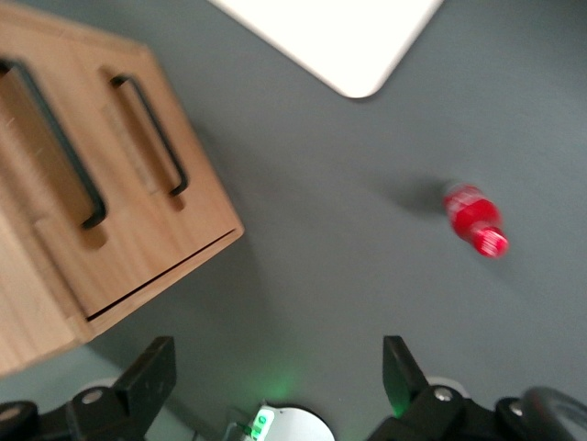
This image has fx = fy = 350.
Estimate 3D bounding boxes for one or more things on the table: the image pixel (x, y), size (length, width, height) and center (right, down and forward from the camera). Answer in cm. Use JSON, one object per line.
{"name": "red plastic bottle", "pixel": [472, 216], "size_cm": [4.9, 4.2, 17.3], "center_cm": [21.0, -1.2, 41.7]}

